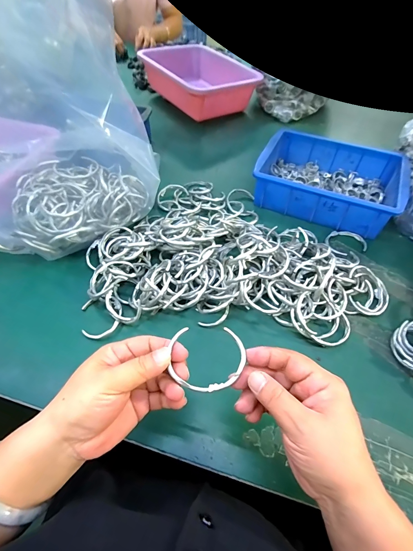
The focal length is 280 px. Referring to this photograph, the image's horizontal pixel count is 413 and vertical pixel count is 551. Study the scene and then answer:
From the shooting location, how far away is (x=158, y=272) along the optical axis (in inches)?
15.85

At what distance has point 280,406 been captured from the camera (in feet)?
0.69

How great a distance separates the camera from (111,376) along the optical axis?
22.0 cm

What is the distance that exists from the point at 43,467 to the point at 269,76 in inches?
33.58

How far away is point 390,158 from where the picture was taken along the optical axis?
0.52m

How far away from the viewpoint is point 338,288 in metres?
0.40

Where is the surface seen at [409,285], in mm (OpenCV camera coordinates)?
(305, 16, 423)

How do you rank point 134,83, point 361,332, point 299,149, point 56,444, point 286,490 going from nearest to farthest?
point 56,444, point 286,490, point 361,332, point 299,149, point 134,83

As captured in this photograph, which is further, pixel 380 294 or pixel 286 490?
pixel 380 294

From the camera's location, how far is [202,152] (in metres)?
0.66

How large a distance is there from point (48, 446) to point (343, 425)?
0.21m

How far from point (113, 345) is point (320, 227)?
1.322ft

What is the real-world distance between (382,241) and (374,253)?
32mm

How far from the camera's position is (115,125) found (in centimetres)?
38.2

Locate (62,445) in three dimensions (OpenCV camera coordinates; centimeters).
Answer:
(-10.7, 12.6, 20.8)

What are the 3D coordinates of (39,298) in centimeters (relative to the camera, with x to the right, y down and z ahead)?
(-24.6, 3.4, 41.5)

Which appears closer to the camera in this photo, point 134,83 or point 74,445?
point 74,445

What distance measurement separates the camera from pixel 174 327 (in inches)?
15.09

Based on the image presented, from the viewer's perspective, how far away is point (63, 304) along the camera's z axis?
405mm

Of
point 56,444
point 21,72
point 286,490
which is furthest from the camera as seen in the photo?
point 21,72

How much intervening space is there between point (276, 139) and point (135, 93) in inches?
20.45

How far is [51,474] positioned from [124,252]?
26.6 cm
